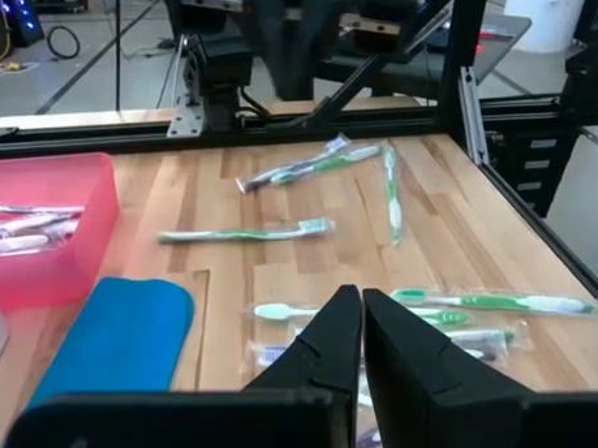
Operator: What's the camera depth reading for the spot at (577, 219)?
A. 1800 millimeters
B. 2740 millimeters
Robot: A
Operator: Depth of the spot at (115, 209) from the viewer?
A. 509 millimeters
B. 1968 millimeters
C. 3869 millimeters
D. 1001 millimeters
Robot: A
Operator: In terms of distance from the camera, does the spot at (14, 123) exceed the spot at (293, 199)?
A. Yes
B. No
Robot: A
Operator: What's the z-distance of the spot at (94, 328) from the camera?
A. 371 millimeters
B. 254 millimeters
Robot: A
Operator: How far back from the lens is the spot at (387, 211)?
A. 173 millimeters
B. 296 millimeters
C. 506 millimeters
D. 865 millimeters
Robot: C
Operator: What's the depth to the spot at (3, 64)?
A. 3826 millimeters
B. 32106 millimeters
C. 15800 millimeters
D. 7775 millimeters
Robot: A
